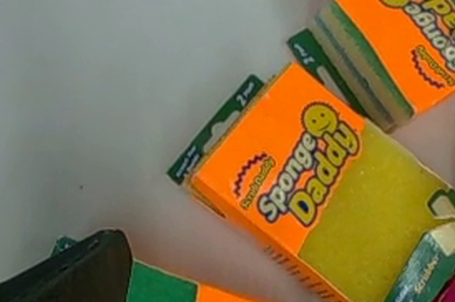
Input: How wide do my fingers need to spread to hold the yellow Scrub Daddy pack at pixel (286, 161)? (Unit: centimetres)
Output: Approximately 7.3 cm
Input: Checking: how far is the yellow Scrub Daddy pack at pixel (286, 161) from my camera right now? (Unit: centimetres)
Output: Approximately 28.4 cm
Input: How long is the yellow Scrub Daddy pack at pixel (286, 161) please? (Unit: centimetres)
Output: Approximately 13.9 cm
